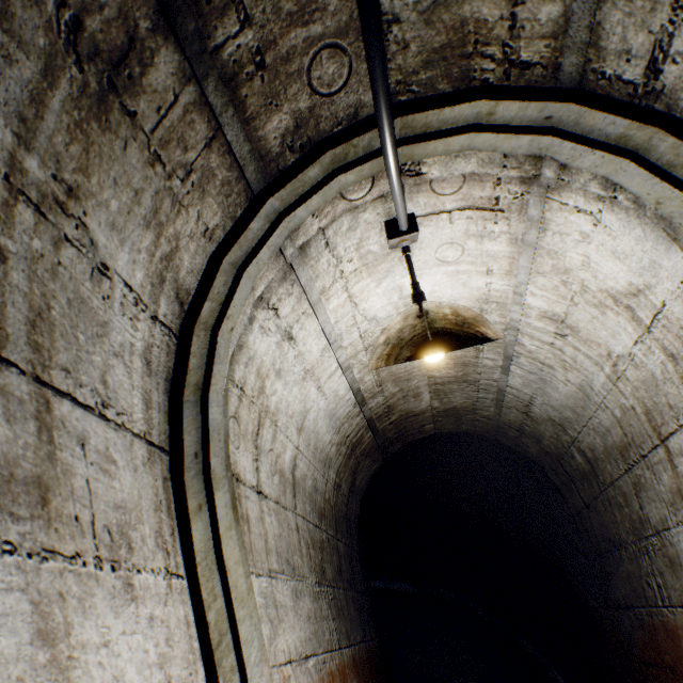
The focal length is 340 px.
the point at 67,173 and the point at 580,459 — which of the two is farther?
the point at 580,459

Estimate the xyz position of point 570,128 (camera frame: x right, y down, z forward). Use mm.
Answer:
(601, -559, 896)

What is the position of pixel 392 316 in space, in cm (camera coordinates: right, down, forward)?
(24, -12, 163)

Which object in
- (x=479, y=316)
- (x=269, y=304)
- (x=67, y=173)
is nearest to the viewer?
(x=67, y=173)

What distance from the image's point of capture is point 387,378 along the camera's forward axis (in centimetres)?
201

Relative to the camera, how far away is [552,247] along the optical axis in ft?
4.10

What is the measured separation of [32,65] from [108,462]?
30.6 inches

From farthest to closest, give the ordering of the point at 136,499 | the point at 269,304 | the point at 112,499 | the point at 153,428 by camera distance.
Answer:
the point at 269,304 → the point at 153,428 → the point at 136,499 → the point at 112,499

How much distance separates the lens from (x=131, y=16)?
660mm

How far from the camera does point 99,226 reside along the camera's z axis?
75 centimetres

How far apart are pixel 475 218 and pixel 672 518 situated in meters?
1.61

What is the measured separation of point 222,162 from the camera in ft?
2.92

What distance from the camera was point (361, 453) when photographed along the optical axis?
2.44m

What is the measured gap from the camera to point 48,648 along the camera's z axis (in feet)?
1.90

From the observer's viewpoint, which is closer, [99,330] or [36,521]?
[36,521]

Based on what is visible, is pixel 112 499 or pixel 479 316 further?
pixel 479 316

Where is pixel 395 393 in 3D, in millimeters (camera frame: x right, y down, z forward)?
(341, 327, 2160)

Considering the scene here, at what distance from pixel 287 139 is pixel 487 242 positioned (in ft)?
2.71

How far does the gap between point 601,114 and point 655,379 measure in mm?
1055

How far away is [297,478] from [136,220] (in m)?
1.40

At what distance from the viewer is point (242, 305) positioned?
1.11 meters

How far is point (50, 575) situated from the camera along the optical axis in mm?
610

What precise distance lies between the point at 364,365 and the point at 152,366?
1.11m
